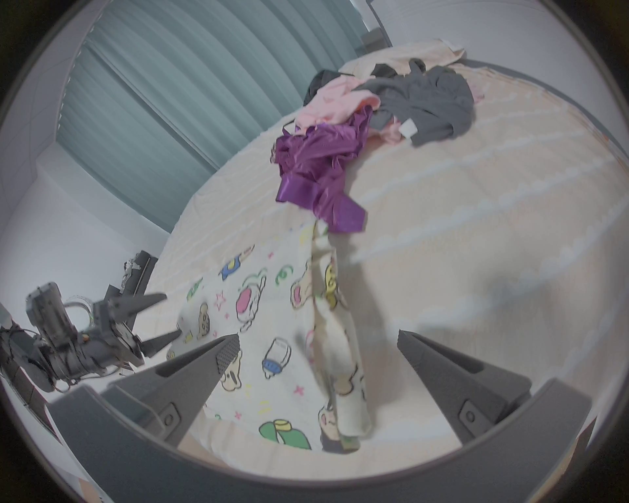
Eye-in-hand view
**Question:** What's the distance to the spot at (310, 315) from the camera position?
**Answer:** 11.8 centimeters

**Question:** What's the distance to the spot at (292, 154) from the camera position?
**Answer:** 28.7 centimeters

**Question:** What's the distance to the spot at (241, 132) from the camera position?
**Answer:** 120.2 centimeters

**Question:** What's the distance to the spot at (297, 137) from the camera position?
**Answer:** 29.1 centimeters

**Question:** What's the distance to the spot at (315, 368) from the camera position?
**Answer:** 9.8 centimeters

